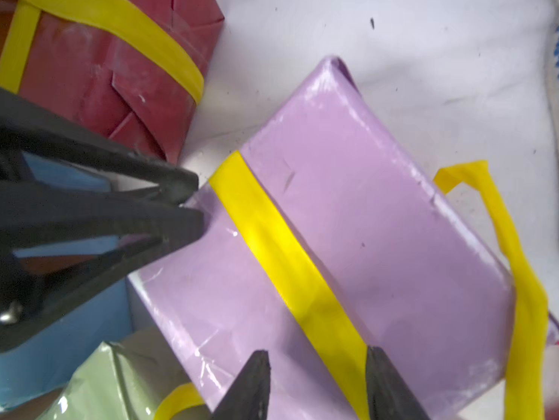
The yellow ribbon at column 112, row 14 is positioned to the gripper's left.
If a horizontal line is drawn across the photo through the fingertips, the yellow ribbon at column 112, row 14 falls above it.
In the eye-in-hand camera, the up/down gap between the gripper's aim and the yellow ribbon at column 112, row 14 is 0.118 metres up.
